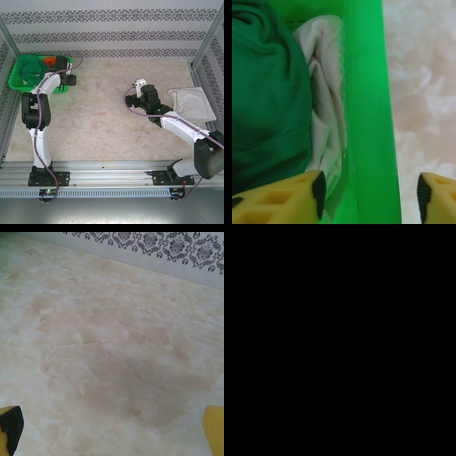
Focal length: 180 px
> Say whether the off-white shirt near (324, 70) is left of the gripper. Return a boolean.
true
> what move, relative to the hand itself, reaches the dark green shirt near (261, 93)
Reply in plain English.
0.064 m left, 0.036 m up and 0.030 m forward in the hand's frame.
> Would you say the end effector should go up or down, in its camera view, to point directly at the off-white shirt near (324, 70)? Tell me briefly.
Up, toward the off-white shirt near (324, 70).
